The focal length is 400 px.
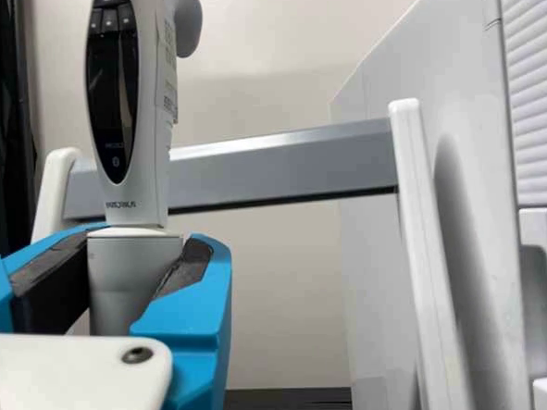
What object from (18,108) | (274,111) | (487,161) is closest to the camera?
(487,161)

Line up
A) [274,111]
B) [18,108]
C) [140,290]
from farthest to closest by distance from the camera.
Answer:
[18,108], [274,111], [140,290]

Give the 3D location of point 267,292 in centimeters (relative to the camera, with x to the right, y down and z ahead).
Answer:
(-1.5, 20.0, 91.3)

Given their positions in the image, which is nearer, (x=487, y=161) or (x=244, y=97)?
(x=487, y=161)

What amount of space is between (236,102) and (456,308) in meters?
0.74

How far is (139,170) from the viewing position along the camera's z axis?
11.7cm

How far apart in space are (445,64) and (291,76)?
65.5cm

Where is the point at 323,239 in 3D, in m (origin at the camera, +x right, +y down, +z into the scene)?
(0.110, 0.076, 0.891)

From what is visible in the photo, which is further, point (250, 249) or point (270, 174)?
point (250, 249)

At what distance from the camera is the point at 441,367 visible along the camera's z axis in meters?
0.21

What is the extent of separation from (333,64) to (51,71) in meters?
0.74

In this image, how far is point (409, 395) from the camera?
0.36m

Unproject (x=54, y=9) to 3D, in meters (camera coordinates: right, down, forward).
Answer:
(-0.573, -0.511, 1.064)

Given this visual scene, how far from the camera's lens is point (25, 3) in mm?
1086

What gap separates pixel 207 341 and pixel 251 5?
95.4cm

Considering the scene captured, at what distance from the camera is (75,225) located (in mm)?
309

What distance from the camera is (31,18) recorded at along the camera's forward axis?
1.08 m

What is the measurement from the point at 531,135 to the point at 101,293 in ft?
0.68

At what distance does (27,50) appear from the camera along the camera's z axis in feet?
3.56

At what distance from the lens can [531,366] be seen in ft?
0.70

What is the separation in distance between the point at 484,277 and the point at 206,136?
76.2 cm

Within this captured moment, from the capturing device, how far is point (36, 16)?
3.536 feet

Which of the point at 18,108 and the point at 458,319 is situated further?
the point at 18,108
